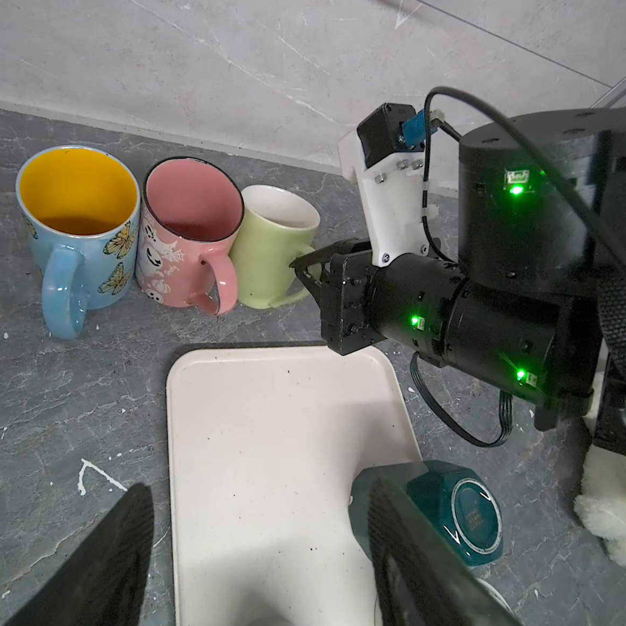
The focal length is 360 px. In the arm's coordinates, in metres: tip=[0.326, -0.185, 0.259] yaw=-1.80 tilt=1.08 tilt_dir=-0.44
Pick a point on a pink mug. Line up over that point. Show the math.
Pink mug: pixel (193, 198)
Spot straight below the gripper: (153, 533)
Error right in the image ≈ -0.013 m, after correcting for the viewing angle (in raw pixels, the point is right of the landing spot)
Error up in the image ≈ 0.259 m
Image right, in the arm's axes = (cos(yaw), sin(yaw)) = (cos(-1.80), sin(-1.80)) = (-0.227, -0.974)
Image up, in the arm's axes = (-sin(yaw), cos(yaw)) = (0.974, -0.227)
Move = error right × image right + error up × image up = -0.013 × (-0.227, -0.974) + 0.259 × (0.974, -0.227) = (0.255, -0.046) m
Goal = tip + move = (0.326, -0.185) + (0.255, -0.046) = (0.581, -0.231) m
Length of the move = √(0.255² + (-0.046)²) = 0.259 m
Lined up before moving (within 0.02 m)? 0.259 ≥ 0.02, so no
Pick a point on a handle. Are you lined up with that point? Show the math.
Handle: pixel (61, 302)
Spot straight below the gripper: (153, 533)
Error right in the image ≈ -0.094 m
Error up in the image ≈ 0.128 m
Image right, in the arm's axes = (cos(yaw), sin(yaw)) = (cos(-1.80), sin(-1.80)) = (-0.227, -0.974)
Image up, in the arm's axes = (-sin(yaw), cos(yaw)) = (0.974, -0.227)
Move = error right × image right + error up × image up = -0.094 × (-0.227, -0.974) + 0.128 × (0.974, -0.227) = (0.146, 0.062) m
Goal = tip + move = (0.326, -0.185) + (0.146, 0.062) = (0.472, -0.123) m
Length of the move = √(0.146² + 0.062²) = 0.159 m
Lined up (within 0.02 m)? 0.159 ≥ 0.02, so no
